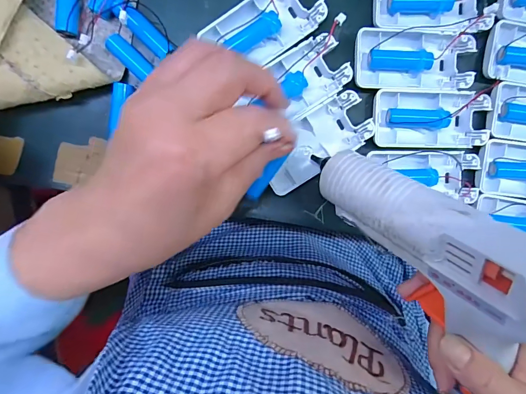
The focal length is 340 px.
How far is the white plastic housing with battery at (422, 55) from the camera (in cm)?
26.8
